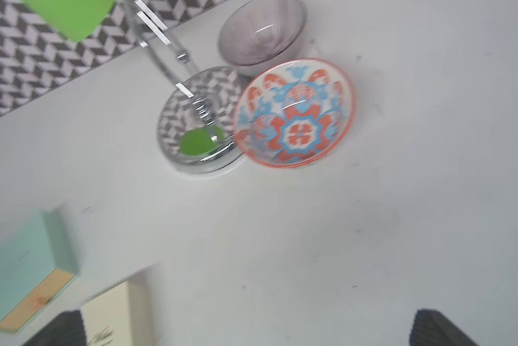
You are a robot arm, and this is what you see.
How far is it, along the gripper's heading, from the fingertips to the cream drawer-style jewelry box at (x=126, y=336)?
Approx. 4.9 in.

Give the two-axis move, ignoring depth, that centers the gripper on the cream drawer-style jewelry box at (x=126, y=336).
Left: 3.2 in; down: 7.8 in.

